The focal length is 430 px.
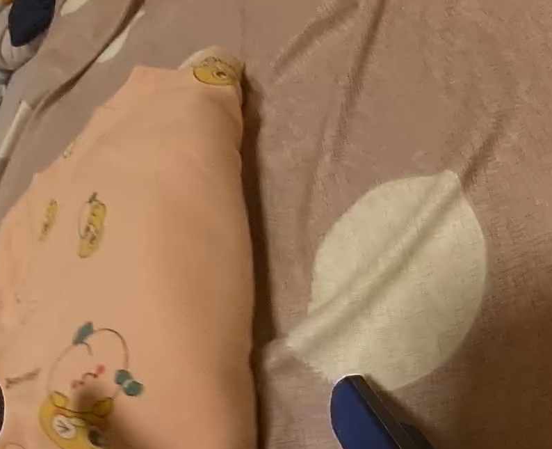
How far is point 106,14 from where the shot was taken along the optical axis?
389 millimetres

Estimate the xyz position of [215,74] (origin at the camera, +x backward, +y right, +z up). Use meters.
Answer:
(-0.183, -0.025, 0.067)

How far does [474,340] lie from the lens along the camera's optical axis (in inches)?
3.76

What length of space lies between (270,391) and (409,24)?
14.0 centimetres

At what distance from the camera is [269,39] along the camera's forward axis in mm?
205

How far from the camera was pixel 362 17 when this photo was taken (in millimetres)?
164

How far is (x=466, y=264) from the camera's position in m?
0.104

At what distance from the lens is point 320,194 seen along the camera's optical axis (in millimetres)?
143

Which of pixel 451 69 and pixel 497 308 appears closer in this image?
pixel 497 308

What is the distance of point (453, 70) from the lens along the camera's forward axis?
132mm

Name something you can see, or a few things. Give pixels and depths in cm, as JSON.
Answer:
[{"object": "peach garment", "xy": [129, 270], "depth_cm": 13.2}]

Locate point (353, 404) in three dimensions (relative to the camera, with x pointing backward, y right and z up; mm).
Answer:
(-96, 20, -42)

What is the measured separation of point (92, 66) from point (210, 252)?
33.5 centimetres

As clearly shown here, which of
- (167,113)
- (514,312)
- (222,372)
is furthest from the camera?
(167,113)

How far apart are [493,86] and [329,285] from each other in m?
0.084

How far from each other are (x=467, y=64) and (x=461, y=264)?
7.1 centimetres

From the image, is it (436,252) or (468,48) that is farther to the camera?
(468,48)

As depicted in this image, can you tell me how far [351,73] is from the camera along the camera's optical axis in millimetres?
155
